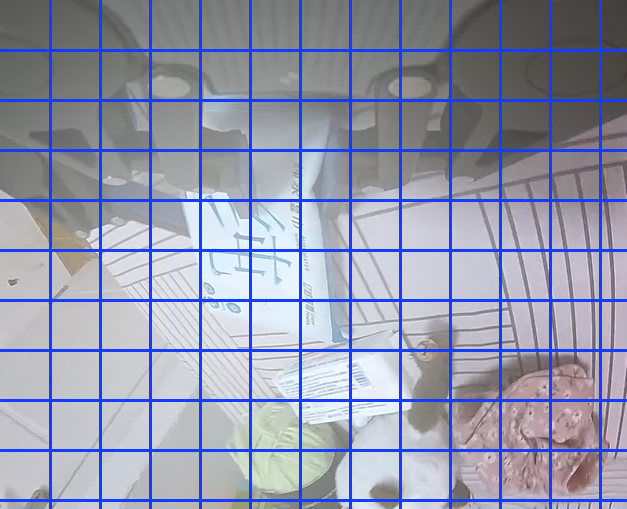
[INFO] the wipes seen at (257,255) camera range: 0.18 m.
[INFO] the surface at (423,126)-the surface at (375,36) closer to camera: The surface at (375,36).
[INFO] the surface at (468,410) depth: 0.18 m.
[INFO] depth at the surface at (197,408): 0.65 m.
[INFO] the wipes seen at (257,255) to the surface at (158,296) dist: 0.14 m.
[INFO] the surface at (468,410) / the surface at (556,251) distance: 0.09 m.
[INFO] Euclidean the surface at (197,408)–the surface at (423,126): 0.68 m.
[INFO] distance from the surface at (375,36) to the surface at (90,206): 0.16 m.
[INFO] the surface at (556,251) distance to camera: 0.15 m.
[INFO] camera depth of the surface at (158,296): 0.28 m.
